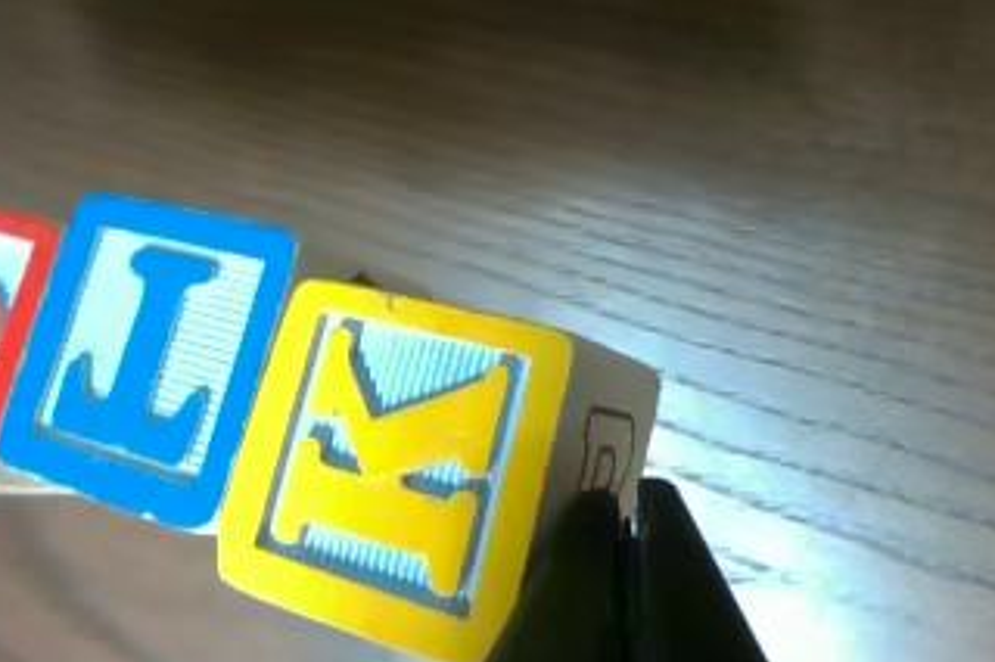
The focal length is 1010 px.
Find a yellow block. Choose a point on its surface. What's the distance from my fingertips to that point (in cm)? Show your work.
Where the fingertips would meet: at (594, 571), depth ≈ 9.5 cm
Yellow block: at (402, 427), depth ≈ 8.5 cm
Forward = object depth − fingertip depth = 8.5 − 9.5 = -1.0 cm
Right of the fingertips ≈ -1.6 cm
Down from the fingertips ≈ -1.6 cm
Straight-line distance = √(forward² + right² + down²) = √((-1.0)² + (-1.6)² + (-1.6)²) = 2.5 cm
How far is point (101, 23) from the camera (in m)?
0.211
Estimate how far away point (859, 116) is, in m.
0.171
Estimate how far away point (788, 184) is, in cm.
17.6
